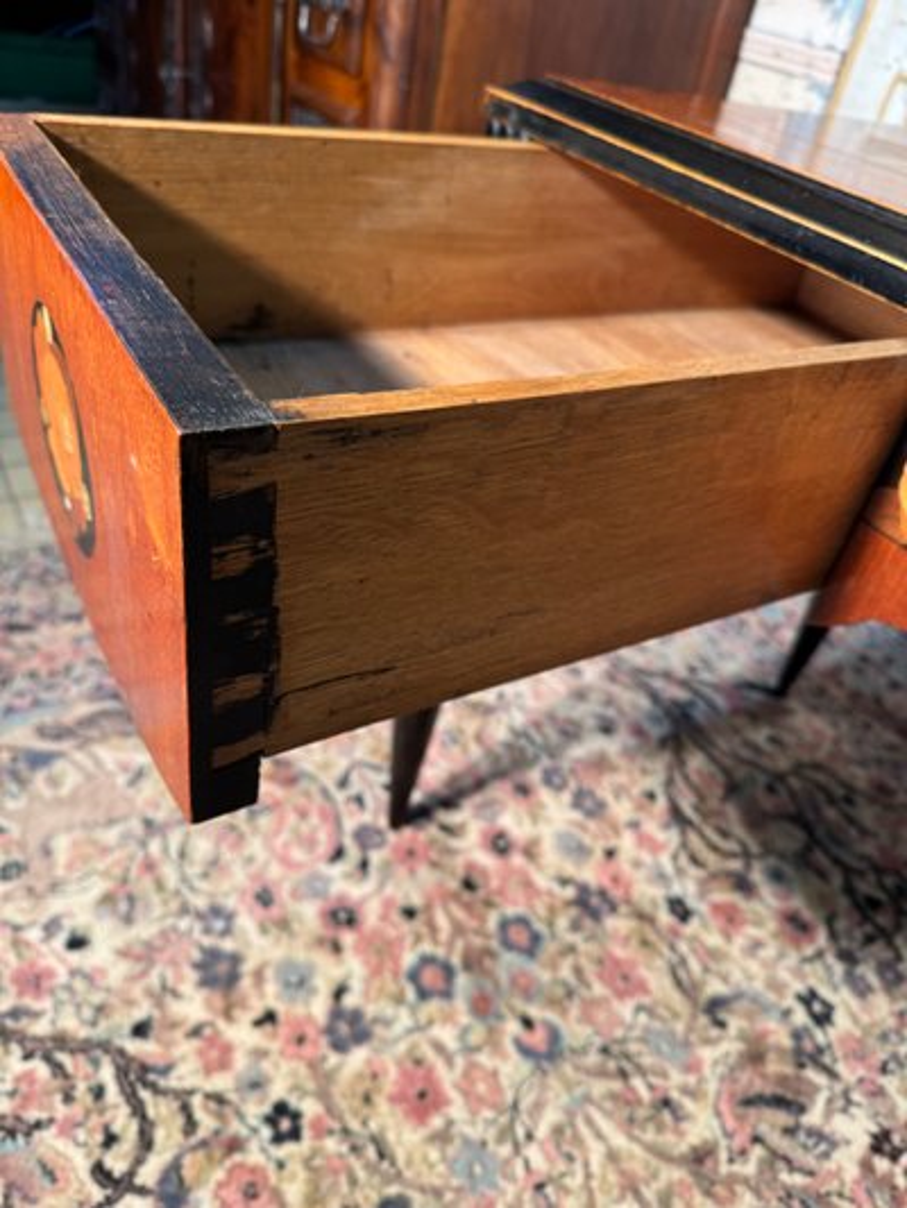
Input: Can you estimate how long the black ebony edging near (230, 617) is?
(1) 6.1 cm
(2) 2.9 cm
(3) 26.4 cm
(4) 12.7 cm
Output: 4
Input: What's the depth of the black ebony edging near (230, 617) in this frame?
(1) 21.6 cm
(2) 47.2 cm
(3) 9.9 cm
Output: 2
